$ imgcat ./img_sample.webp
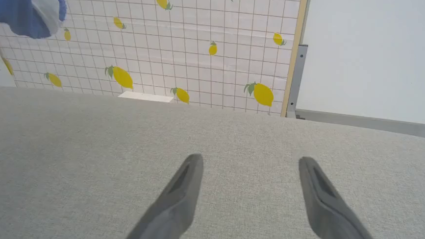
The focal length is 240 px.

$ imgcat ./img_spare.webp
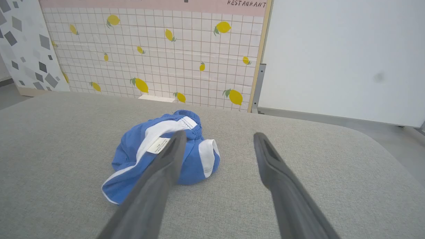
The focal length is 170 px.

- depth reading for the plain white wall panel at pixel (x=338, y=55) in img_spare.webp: 96.4 centimeters.
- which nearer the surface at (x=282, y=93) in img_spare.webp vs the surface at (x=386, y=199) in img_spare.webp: The surface at (x=386, y=199) in img_spare.webp.
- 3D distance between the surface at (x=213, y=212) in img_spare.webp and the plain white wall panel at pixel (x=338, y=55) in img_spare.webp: 114.4 centimeters.
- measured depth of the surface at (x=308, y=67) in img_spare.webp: 102.6 centimeters.
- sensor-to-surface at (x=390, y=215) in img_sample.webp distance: 24.5 centimeters.
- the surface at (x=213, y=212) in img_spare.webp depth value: 23.7 centimeters.
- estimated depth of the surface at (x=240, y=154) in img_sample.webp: 34.2 centimeters.
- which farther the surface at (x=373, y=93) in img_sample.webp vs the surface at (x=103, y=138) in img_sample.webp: The surface at (x=373, y=93) in img_sample.webp.
